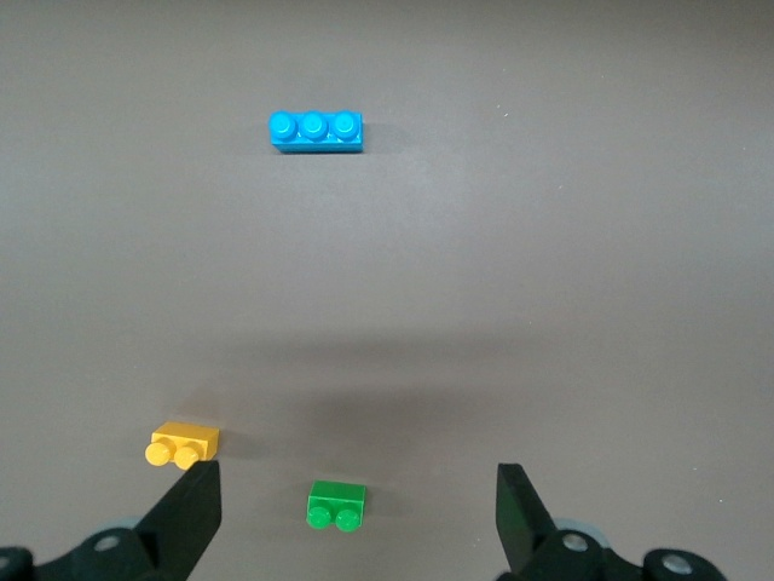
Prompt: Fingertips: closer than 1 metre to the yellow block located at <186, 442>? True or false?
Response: True

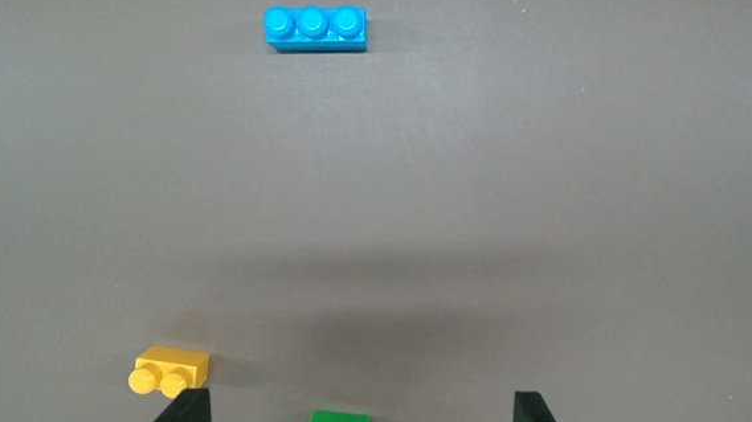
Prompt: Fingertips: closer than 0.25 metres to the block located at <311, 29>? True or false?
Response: False

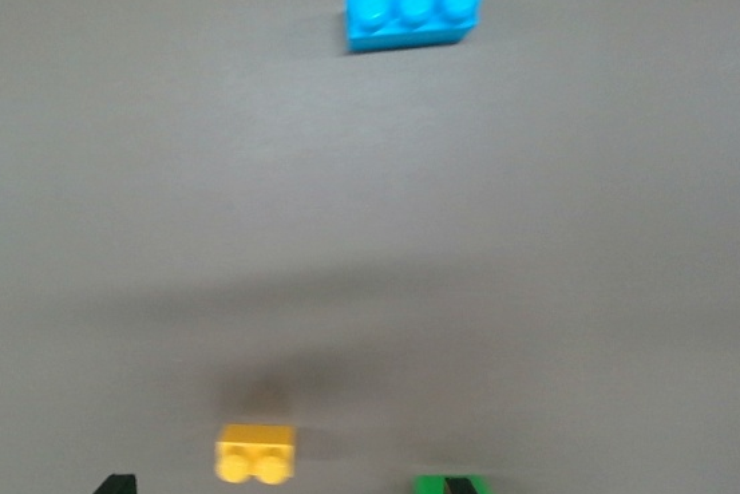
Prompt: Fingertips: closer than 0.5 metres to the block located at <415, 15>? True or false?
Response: True

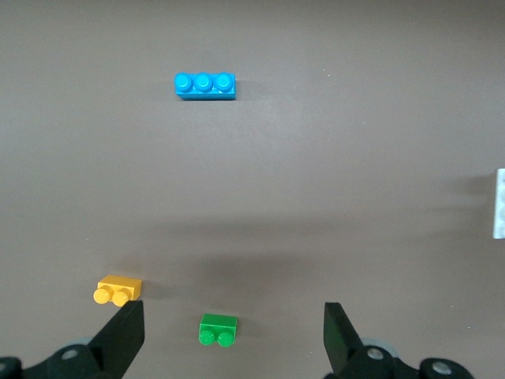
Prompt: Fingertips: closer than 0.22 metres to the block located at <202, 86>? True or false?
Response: False

